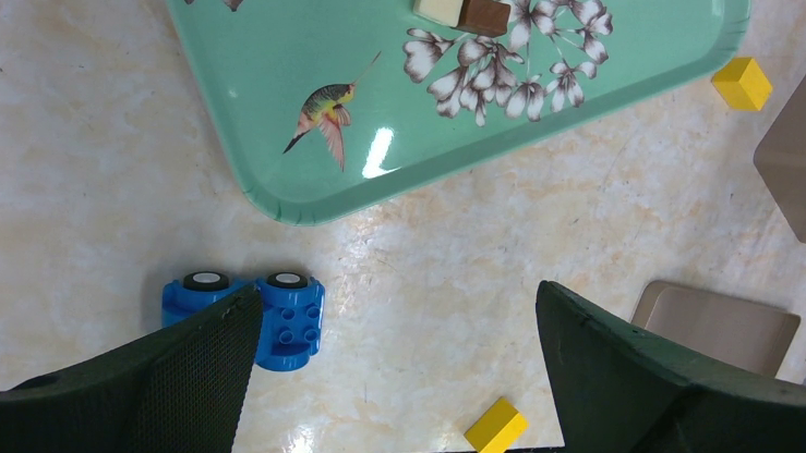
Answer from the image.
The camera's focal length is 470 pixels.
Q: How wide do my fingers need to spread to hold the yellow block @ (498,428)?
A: About 3.3 centimetres across.
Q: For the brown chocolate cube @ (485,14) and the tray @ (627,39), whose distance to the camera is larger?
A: That would be the tray.
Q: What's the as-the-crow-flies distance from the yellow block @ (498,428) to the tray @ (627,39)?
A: Approximately 34.1 centimetres.
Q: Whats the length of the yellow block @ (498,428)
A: I'd guess 4.9 centimetres.
